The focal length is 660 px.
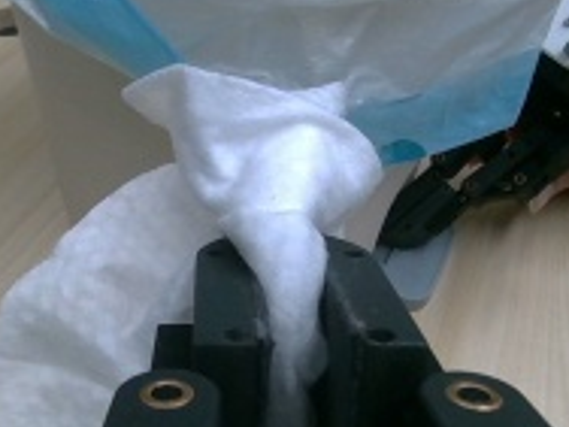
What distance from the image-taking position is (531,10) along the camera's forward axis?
0.218 m

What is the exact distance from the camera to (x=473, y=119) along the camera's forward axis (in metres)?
0.234

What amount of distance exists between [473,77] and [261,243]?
0.147 meters

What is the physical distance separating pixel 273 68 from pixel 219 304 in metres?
0.121

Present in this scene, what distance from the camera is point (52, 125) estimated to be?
29.2 centimetres

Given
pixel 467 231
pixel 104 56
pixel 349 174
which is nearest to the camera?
pixel 349 174

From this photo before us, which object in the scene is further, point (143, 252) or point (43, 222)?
point (43, 222)

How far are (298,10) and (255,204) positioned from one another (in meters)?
0.094

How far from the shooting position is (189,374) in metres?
0.074

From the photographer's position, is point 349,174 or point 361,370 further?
point 349,174

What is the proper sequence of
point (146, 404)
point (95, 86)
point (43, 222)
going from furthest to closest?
1. point (43, 222)
2. point (95, 86)
3. point (146, 404)

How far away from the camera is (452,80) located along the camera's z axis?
0.710 feet

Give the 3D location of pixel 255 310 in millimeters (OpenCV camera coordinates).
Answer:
(-4, 13, 86)

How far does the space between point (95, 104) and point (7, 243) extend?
131mm

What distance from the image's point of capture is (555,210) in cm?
40.6

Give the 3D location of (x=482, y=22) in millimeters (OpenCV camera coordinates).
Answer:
(59, -57, 206)

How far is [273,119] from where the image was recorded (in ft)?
0.405

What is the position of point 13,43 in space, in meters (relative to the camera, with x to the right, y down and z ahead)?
(-0.211, -0.132, 0.497)

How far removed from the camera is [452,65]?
0.695 ft

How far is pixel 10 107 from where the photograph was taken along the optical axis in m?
0.439

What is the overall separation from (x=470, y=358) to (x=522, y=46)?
0.516 ft

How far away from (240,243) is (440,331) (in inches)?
9.97

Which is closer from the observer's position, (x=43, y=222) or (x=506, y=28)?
(x=506, y=28)
